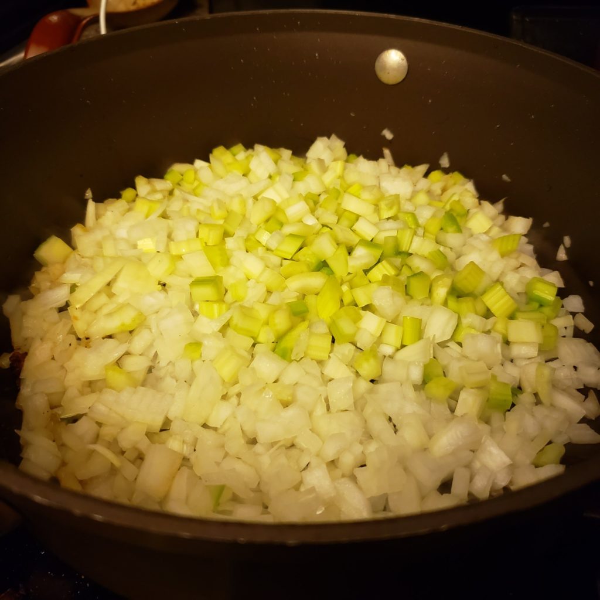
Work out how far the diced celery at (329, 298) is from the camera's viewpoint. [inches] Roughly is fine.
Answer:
About 13 inches.
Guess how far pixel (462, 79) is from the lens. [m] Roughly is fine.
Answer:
Roughly 0.36 metres from the viewpoint.
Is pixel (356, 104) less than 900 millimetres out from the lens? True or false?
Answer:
True
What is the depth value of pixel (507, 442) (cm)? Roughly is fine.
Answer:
It's 29 centimetres away.
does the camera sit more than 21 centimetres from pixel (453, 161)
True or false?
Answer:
True
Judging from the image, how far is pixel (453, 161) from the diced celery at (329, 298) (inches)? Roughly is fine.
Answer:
Somewhere around 4 inches.
